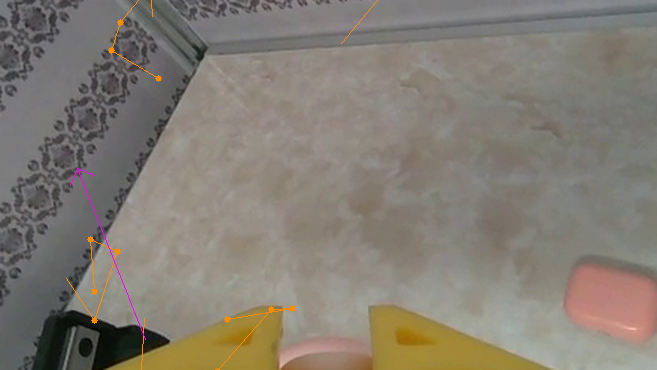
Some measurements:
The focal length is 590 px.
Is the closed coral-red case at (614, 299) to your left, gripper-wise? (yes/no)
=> No
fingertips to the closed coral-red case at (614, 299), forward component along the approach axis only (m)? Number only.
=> 0.232
